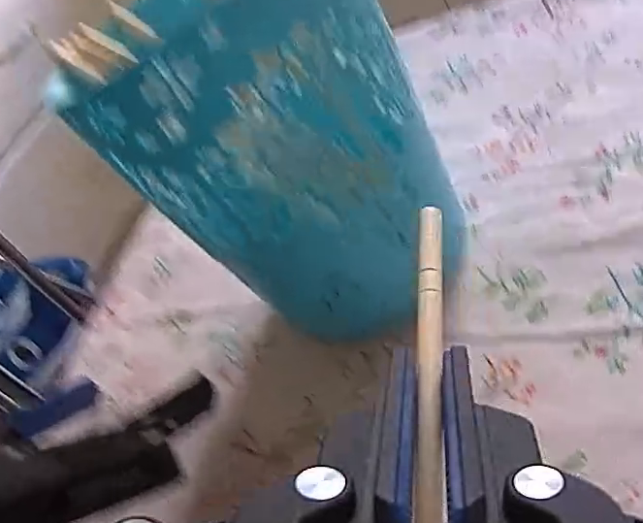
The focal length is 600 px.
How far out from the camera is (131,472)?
0.672 ft

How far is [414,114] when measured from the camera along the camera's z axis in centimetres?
22.3

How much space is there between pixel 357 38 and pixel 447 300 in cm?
11.8

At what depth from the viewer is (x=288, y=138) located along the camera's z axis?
0.188m

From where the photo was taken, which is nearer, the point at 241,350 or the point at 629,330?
the point at 629,330

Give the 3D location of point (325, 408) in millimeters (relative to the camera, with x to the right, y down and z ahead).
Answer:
(0, 62, 248)

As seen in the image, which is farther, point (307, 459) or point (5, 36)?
point (5, 36)

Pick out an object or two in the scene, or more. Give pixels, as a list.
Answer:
- thin pale wooden chopstick [423,505]

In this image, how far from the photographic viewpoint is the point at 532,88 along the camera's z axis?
308mm

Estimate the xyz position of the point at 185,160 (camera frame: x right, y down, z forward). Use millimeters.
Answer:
(-44, -32, 187)

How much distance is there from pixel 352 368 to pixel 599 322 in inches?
4.17

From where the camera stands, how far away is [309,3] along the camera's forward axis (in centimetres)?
17.0

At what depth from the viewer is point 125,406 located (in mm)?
322

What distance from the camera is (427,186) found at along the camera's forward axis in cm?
23.3

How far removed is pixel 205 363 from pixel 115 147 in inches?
5.87

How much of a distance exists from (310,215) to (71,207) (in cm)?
123.2

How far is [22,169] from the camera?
3.918 feet

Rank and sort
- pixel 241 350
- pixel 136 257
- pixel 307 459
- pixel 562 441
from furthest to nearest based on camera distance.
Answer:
1. pixel 136 257
2. pixel 241 350
3. pixel 307 459
4. pixel 562 441
